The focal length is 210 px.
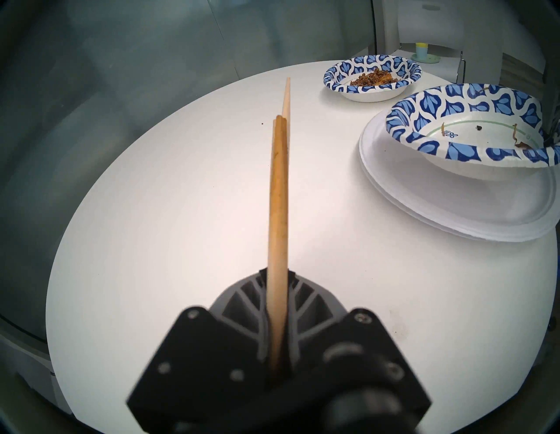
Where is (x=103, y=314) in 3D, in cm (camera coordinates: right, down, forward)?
(-23.6, 13.2, 24.3)

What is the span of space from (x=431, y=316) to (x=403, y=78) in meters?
0.42

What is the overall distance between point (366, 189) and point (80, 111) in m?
0.79

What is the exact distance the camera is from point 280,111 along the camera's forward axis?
1.424 ft

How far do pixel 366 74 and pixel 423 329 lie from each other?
482 mm

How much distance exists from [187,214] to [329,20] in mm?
1368

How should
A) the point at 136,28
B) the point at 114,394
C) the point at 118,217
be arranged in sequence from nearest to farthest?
1. the point at 114,394
2. the point at 118,217
3. the point at 136,28

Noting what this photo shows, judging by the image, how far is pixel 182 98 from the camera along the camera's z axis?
72.2 cm

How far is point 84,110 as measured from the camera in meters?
0.51

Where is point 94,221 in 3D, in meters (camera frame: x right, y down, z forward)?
(-0.381, 0.011, 0.388)

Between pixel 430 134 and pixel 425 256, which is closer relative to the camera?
pixel 425 256

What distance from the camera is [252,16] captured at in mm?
735

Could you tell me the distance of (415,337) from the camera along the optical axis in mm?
150

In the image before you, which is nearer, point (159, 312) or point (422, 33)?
point (159, 312)

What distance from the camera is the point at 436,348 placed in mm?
140

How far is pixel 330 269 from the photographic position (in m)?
0.20

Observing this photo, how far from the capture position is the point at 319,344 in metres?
0.07

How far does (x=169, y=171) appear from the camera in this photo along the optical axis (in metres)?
0.41

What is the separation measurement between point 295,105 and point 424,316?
42.6 centimetres

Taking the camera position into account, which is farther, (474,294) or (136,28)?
(136,28)

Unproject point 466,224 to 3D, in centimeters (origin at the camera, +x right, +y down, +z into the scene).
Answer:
(16.0, 0.8, 16.0)

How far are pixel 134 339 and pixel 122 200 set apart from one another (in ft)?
0.96

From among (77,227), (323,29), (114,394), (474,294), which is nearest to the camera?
(474,294)
